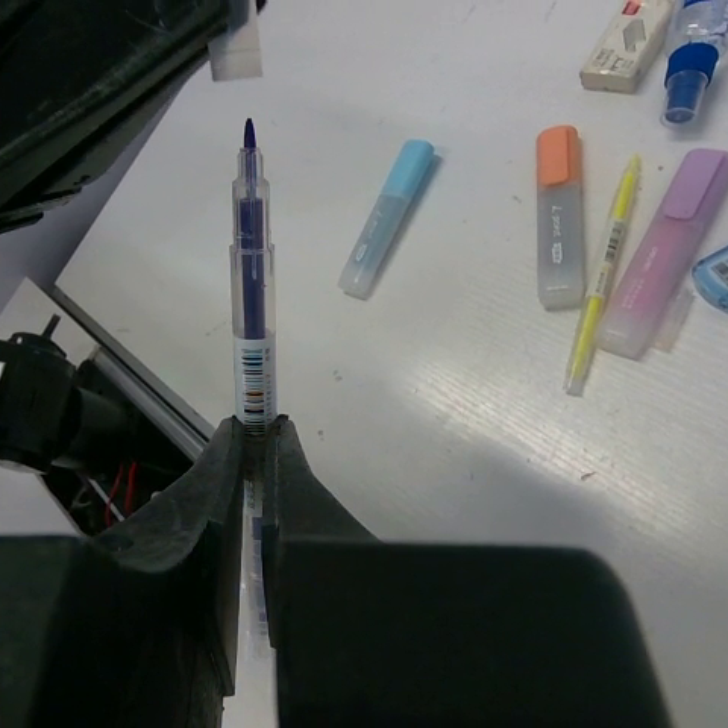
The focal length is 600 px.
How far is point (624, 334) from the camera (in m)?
0.30
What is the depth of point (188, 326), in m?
0.51
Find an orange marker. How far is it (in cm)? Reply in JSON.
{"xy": [558, 216], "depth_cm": 34.0}
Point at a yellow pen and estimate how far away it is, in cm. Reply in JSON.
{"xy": [601, 276], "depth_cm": 31.9}
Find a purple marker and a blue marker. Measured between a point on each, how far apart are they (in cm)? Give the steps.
Purple marker: at (666, 251), depth ≈ 30.0 cm
Blue marker: at (387, 217), depth ≈ 40.9 cm
Difference in the image plane ≈ 13.1 cm
Depth difference = 40.9 − 30.0 = 10.9 cm
Straight-line distance = √(difference in the image plane² + depth difference²) = √(13.1² + 10.9²) = 17.0 cm
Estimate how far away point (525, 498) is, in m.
0.31
